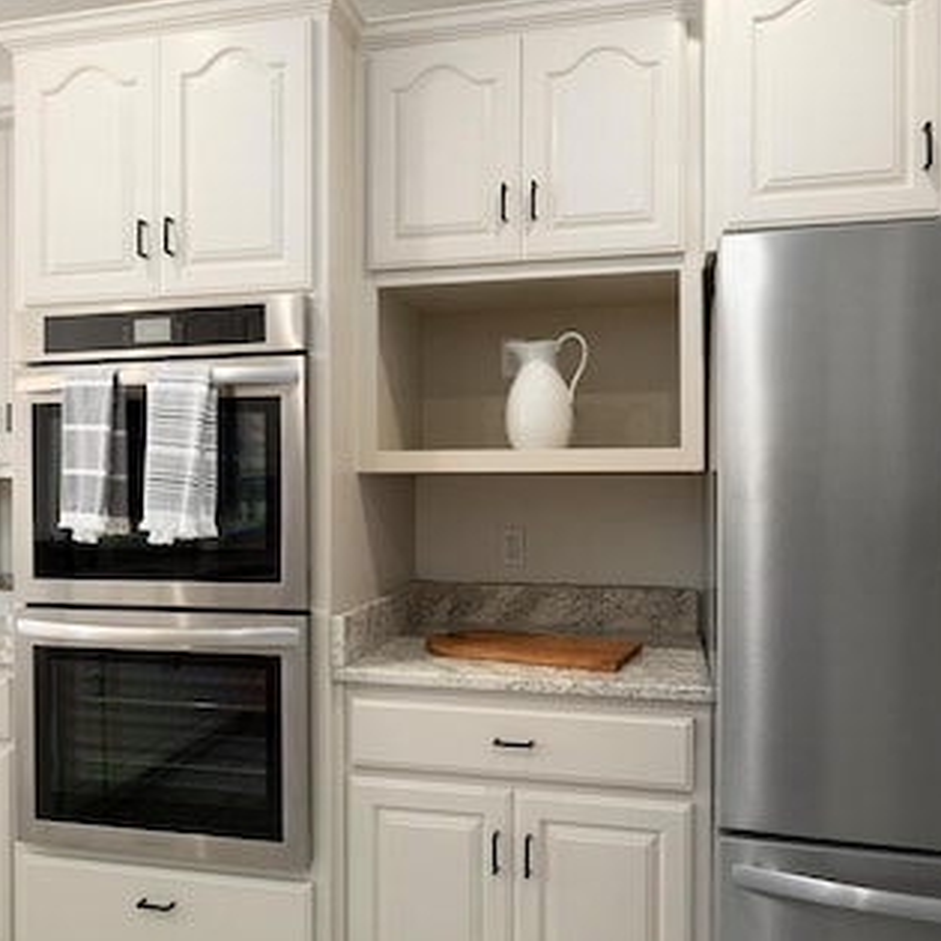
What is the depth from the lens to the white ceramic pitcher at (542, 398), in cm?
227.0
